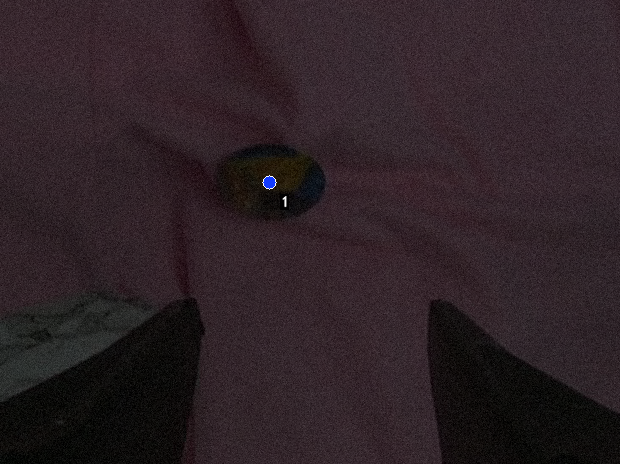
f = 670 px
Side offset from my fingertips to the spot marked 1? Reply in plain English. It's 2.2 centimetres to the left.
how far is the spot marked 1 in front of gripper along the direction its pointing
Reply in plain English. About 10.7 centimetres, forward only.
